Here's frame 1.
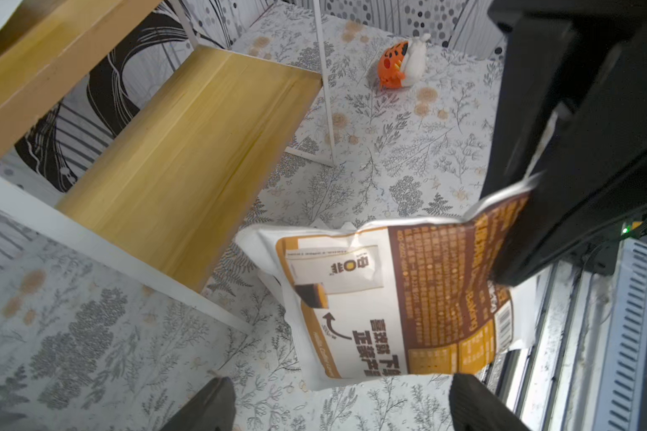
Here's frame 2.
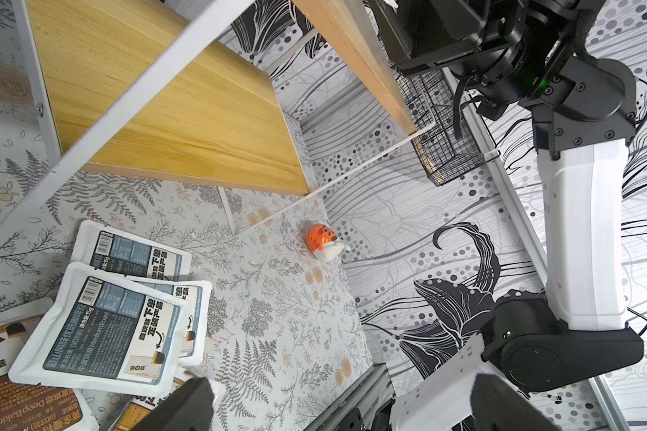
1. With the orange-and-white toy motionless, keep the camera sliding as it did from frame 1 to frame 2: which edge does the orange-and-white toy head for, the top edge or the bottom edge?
the bottom edge
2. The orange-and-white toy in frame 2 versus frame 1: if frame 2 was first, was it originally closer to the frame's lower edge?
yes
